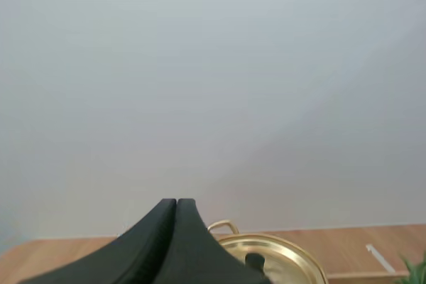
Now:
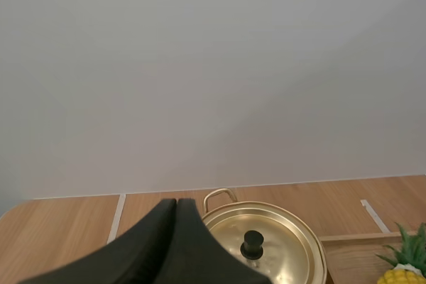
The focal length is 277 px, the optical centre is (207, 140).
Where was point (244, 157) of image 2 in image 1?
[248, 202]
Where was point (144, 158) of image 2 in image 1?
hidden
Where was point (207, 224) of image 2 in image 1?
hidden
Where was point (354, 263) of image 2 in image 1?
out of view
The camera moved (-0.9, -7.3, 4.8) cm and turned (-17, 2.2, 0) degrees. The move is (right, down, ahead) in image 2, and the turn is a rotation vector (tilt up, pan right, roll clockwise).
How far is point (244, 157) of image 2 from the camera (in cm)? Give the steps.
Match in image 1: (248, 202)
Lens distortion: small
Without the rotation = (248, 202) rotated by (17, -2.2, 0) degrees = (236, 119)
Parallax in y = 119 - 157 = -38 px
Pixels from centre = 119 - 140 = -21 px
Depth = (focal length * move down - pixels from centre * move ahead) / parallax = (277 * (-7.3) - (-21) * 4.8) / (-38) = (-2022.1 - (-100.8)) / (-38) = -1921.3 / (-38) = 50.6 cm
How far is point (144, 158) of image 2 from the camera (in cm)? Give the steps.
Match in image 1: hidden, so can't triangulate
Depth ≈ 49.8 cm
